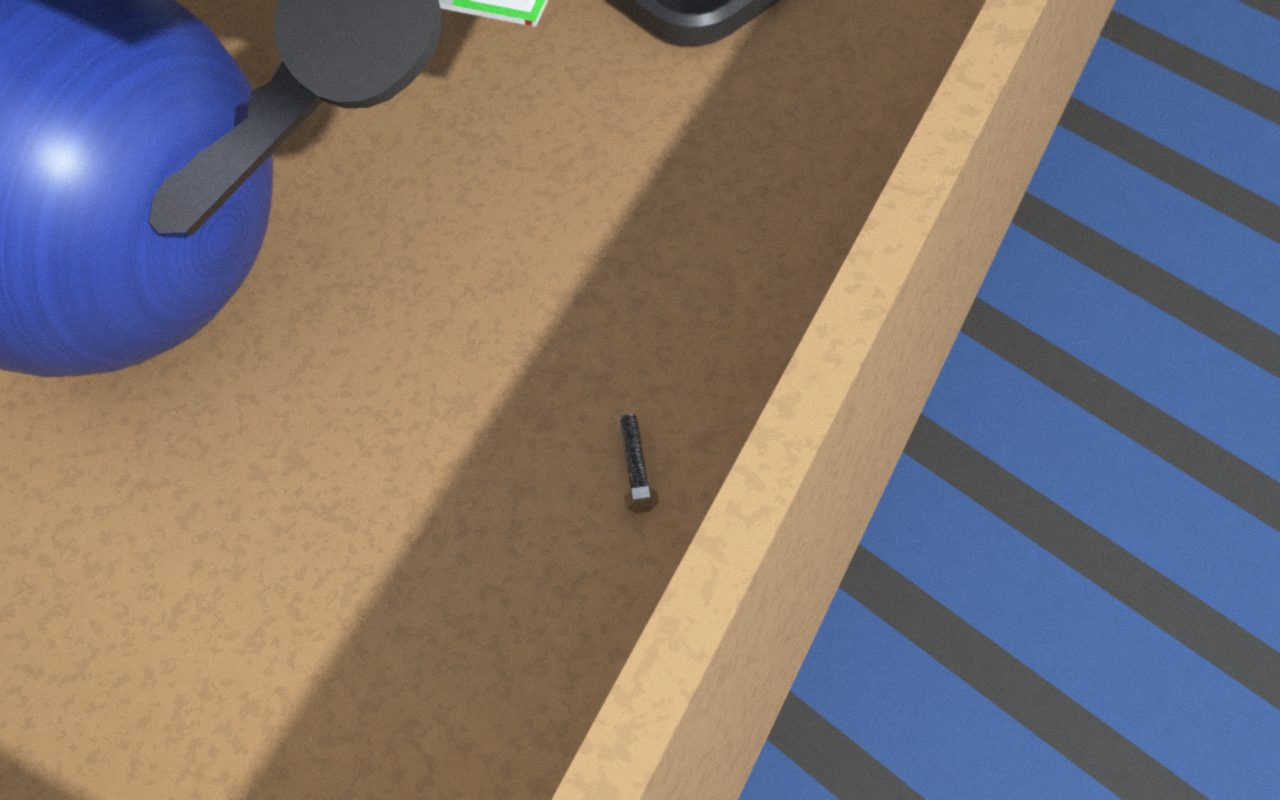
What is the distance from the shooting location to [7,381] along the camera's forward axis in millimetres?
232

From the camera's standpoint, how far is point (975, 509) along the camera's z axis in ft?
0.701

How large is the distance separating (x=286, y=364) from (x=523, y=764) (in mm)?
84

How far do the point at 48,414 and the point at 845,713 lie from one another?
0.143 m

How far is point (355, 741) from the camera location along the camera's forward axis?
195mm

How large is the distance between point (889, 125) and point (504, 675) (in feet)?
0.424

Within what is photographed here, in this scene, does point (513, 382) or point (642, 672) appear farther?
point (513, 382)

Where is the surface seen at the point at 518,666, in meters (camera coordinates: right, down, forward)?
(-0.018, 0.040, 0.200)

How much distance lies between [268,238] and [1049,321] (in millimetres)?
143

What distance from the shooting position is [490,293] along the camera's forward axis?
238mm

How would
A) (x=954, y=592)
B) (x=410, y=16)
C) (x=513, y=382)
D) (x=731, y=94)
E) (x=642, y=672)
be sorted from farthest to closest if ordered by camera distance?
(x=731, y=94) → (x=513, y=382) → (x=954, y=592) → (x=410, y=16) → (x=642, y=672)

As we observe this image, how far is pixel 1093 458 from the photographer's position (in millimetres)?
218

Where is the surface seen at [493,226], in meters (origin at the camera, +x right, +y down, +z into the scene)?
(-0.027, -0.032, 0.246)

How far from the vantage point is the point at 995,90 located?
0.160 meters

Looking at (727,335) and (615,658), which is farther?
(727,335)

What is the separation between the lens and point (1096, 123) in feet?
0.843

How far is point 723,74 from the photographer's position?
0.264 meters

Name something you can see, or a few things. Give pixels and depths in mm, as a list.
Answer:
- bolt (636,468): 213 mm
